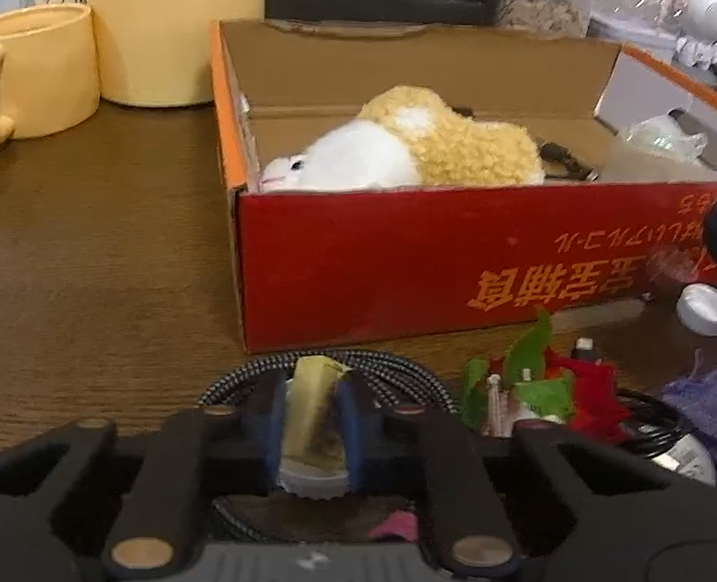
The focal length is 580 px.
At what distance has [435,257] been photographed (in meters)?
0.202

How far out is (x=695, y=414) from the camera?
193 mm

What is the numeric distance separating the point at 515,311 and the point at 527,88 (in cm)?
25.8

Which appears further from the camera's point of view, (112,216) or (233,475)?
(112,216)

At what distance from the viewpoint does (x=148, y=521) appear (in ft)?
0.215

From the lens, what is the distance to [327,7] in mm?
500

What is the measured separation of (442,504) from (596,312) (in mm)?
204

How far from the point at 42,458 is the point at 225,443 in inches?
1.22

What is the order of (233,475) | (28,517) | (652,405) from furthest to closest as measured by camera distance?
(652,405), (233,475), (28,517)

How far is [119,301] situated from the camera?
23.3cm

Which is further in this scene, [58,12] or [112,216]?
[58,12]

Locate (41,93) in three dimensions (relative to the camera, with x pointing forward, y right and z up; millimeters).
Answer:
(330, -211, 129)

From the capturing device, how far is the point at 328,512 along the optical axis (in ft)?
0.555

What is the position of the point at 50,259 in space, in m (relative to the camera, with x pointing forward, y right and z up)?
(0.251, -0.147, 0.013)

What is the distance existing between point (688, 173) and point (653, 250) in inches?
4.13

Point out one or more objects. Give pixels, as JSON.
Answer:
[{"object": "cable", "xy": [389, 371]}]

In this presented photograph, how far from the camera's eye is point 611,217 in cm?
21.1

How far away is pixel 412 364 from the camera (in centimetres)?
21.0
